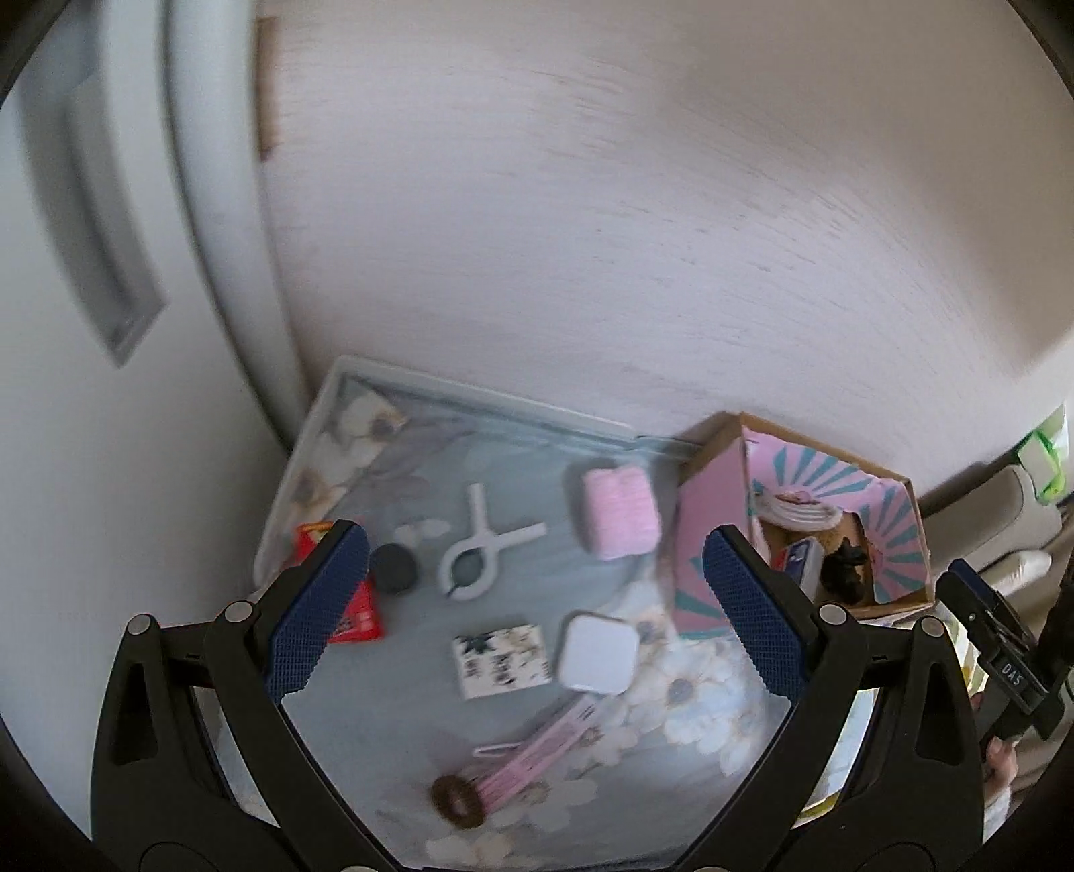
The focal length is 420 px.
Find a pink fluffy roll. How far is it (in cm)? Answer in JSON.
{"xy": [621, 504], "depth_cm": 33.5}
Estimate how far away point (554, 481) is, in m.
0.378
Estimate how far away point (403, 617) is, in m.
0.283
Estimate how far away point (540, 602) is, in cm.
31.7
